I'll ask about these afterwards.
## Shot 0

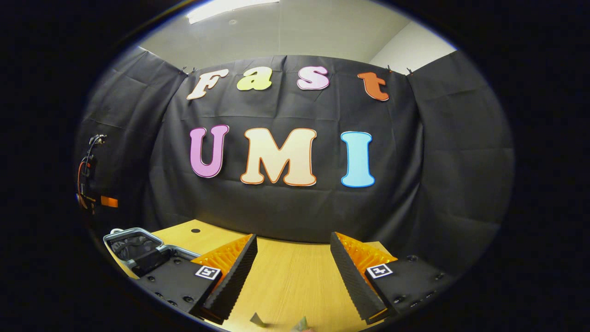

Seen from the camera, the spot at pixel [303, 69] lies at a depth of 756mm.
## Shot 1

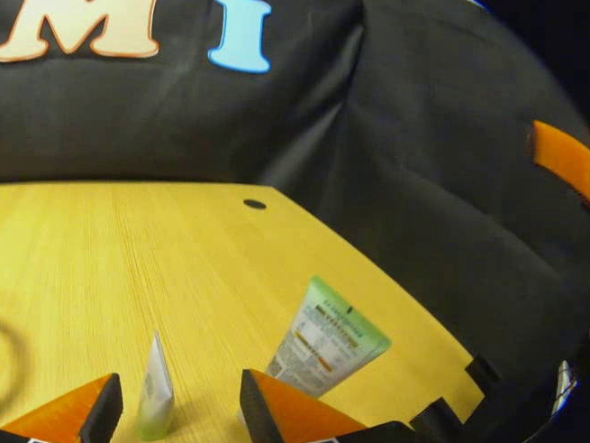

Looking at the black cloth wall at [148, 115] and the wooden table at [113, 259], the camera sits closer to the wooden table.
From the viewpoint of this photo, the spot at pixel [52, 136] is 405mm away.
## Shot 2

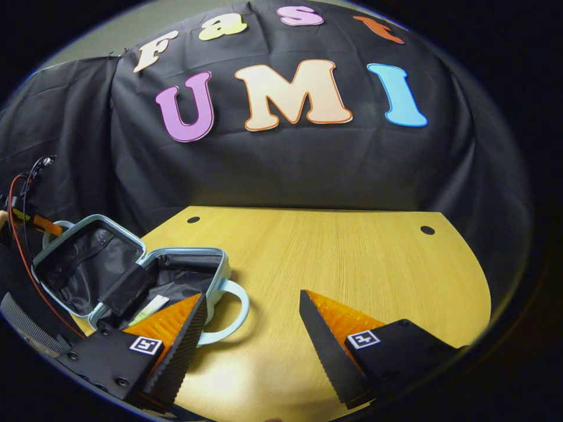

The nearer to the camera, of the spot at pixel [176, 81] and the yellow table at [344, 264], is the yellow table at [344, 264].
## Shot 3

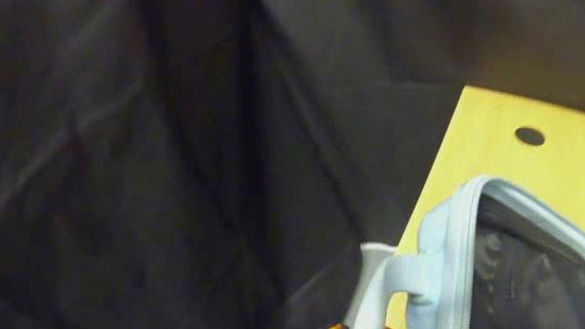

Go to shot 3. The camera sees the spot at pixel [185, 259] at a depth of 527mm.
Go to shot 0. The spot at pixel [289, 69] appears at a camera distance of 764mm.
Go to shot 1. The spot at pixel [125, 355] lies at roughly 188mm from the camera.
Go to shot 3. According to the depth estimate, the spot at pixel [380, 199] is 926mm from the camera.
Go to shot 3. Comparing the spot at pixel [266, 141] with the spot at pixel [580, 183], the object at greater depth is the spot at pixel [266, 141].
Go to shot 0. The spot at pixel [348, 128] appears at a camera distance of 708mm.
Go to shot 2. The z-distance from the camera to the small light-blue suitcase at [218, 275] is 314mm.
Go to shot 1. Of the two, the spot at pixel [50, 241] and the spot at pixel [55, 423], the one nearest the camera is the spot at pixel [55, 423].
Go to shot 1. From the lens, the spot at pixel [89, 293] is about 233mm away.
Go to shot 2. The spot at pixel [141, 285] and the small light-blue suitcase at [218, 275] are 210mm apart.
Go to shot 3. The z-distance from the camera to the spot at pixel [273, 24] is 595mm.
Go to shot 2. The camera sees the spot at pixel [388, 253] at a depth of 453mm.
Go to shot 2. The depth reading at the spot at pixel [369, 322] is 89mm.
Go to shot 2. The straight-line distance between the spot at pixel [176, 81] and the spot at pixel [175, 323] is 914mm.
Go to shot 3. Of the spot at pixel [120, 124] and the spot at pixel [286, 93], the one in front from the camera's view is the spot at pixel [120, 124].
